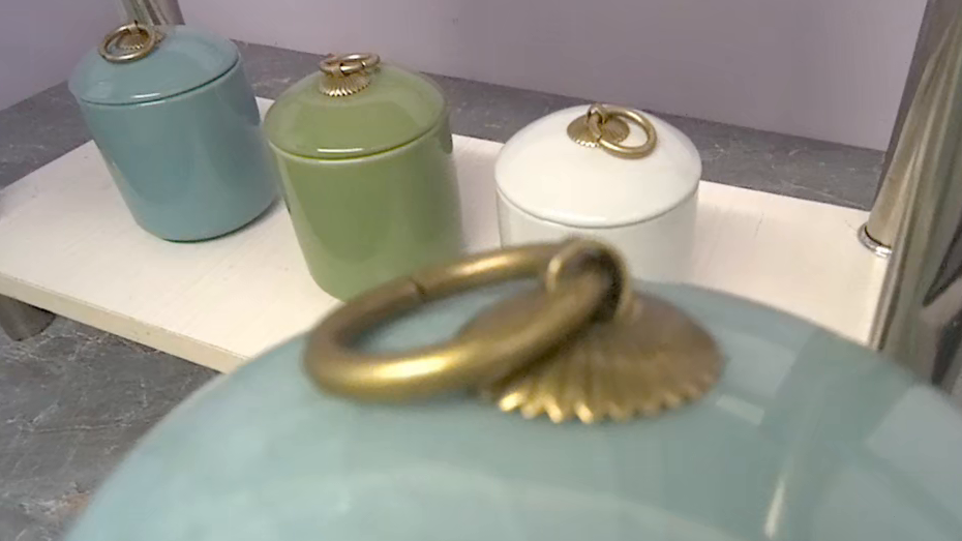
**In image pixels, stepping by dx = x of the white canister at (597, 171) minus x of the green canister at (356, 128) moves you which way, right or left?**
right

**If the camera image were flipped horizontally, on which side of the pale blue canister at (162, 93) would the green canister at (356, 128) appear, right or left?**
left

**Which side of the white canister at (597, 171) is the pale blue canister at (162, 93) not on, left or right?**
right

